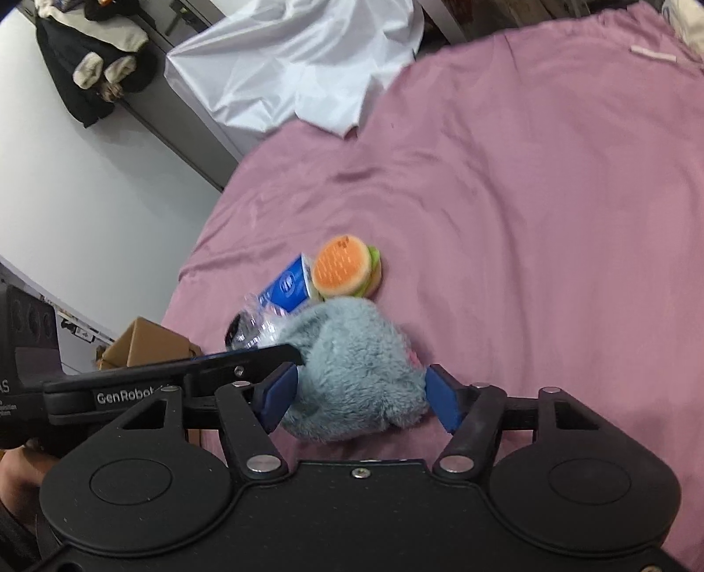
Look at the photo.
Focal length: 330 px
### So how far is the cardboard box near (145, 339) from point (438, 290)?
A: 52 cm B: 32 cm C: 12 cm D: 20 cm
B

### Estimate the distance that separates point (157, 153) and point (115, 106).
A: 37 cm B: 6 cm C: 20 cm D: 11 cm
A

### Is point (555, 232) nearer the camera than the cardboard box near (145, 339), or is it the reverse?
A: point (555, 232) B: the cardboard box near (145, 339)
A

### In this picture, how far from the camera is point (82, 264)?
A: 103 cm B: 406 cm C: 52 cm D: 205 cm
A

